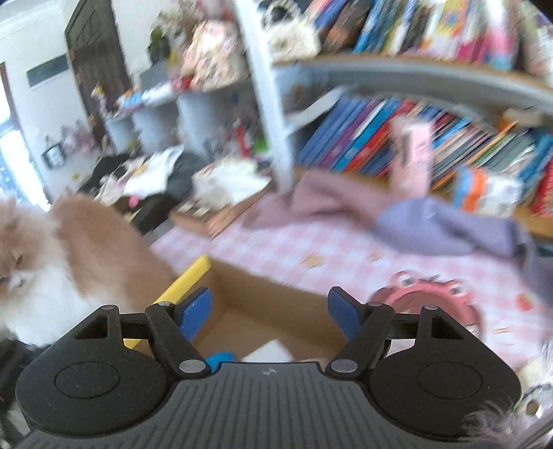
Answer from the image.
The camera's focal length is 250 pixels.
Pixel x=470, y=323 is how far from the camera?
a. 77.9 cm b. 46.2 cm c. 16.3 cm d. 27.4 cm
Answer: d
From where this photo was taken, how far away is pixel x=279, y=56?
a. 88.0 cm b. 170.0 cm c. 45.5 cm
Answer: c
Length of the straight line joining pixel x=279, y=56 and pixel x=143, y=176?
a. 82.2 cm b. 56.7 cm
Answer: b
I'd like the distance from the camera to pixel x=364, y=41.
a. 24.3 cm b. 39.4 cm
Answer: b
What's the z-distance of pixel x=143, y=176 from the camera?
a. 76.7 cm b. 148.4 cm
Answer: a
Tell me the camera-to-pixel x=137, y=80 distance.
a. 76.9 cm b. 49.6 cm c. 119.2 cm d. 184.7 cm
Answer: c
